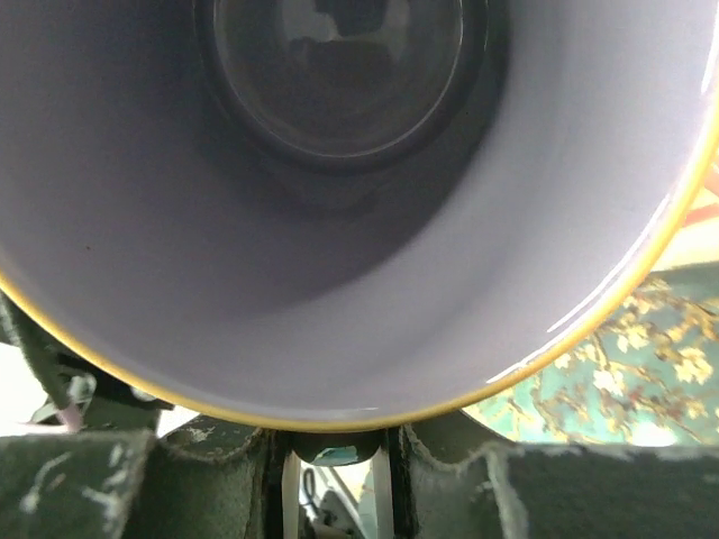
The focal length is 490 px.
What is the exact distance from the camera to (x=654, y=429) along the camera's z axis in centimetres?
35.3

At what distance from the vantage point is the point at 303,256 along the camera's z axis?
0.113 meters

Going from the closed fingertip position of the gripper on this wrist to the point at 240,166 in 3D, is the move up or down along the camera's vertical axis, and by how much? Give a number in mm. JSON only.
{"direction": "up", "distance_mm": 50}

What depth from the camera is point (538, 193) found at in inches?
3.79

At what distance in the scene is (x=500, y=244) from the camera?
0.314 ft

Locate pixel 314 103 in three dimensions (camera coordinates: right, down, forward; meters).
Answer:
(-0.014, -0.052, 0.153)

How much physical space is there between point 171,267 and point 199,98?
6.3 centimetres

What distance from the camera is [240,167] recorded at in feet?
0.437

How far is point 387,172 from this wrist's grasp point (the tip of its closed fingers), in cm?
5.3

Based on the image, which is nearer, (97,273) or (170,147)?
(97,273)

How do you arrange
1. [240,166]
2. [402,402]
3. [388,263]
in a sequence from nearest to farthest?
[402,402] < [388,263] < [240,166]

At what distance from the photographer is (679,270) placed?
381mm

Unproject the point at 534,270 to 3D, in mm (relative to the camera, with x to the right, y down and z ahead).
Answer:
(30, 0, 83)

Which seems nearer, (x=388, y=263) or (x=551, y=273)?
(x=551, y=273)

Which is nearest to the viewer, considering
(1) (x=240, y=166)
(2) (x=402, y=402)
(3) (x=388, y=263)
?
(2) (x=402, y=402)

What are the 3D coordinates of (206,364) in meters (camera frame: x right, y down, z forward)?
(-0.024, 0.015, 0.075)

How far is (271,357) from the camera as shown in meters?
0.082

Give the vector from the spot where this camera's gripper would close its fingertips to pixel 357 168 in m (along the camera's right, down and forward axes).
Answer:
(0.005, -0.053, 0.004)

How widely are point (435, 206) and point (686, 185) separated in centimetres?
6.4

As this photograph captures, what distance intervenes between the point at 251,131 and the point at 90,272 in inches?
3.32

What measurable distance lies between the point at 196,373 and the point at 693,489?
0.202 ft

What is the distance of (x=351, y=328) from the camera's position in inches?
3.60

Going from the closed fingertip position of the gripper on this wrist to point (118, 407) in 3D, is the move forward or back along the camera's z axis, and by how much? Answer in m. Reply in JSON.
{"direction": "forward", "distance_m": 0.132}

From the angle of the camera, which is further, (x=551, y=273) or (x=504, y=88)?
(x=504, y=88)

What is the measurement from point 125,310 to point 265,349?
2.3 cm

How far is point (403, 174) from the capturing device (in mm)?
145

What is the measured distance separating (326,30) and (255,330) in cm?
10.1
